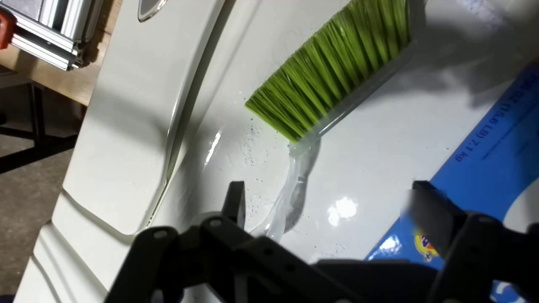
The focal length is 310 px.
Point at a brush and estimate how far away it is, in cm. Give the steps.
Pixel: (362, 38)
Endpoints: (312, 35), (357, 88)
Span in the image = √((357 − 312)² + (88 − 35)²) = 70 px
Physical span ≈ 4.9 cm
Depth = focal length × physical span ÷ span in the image = 310 × 4.9 ÷ 70 = 21.7 cm
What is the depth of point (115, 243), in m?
0.347
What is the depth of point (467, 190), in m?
0.272
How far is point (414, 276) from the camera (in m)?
0.090
